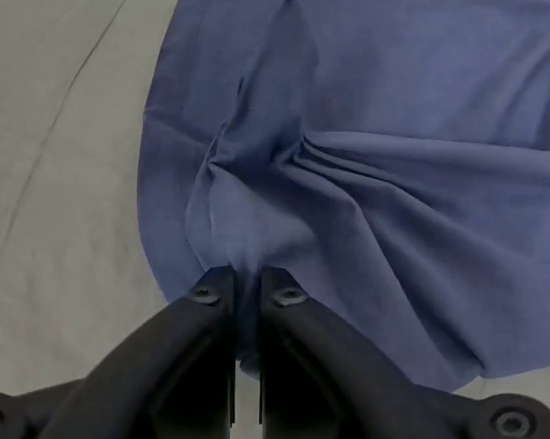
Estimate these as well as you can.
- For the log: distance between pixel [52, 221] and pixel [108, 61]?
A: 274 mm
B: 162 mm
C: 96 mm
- C
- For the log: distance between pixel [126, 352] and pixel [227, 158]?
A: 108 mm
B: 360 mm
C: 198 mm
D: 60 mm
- A
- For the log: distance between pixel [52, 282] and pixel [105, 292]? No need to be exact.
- 26 mm.
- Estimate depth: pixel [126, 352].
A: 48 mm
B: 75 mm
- B
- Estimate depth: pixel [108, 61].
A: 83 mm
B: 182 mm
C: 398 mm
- B
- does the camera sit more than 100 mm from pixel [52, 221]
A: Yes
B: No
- A
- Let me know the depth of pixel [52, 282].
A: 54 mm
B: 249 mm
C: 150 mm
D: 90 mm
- C
